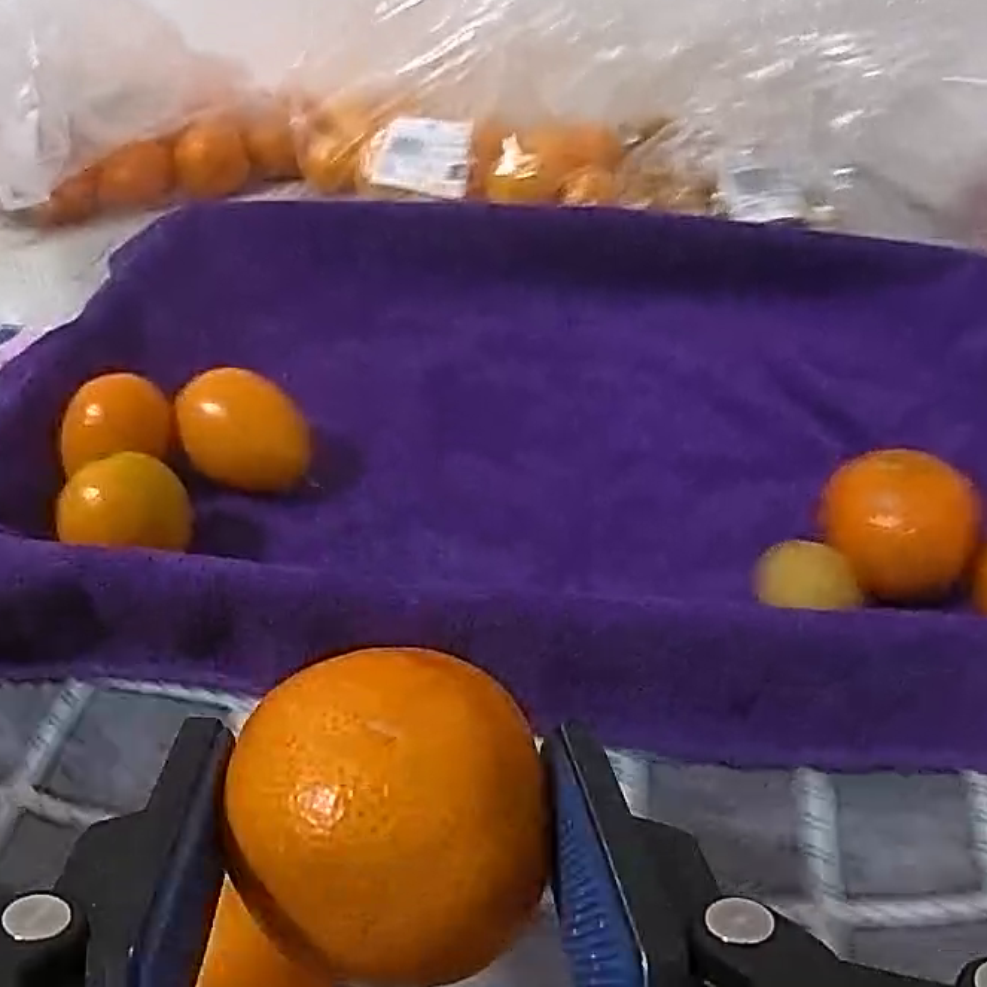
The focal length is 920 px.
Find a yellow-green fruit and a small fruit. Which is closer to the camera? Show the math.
Yellow-green fruit: at (804, 569), depth ≈ 19.5 cm
Small fruit: at (241, 429), depth ≈ 24.1 cm
Compare the depths: 19.5 < 24.1
Closer: yellow-green fruit
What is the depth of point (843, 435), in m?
0.259
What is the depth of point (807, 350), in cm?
29.9
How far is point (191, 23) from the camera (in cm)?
48.8
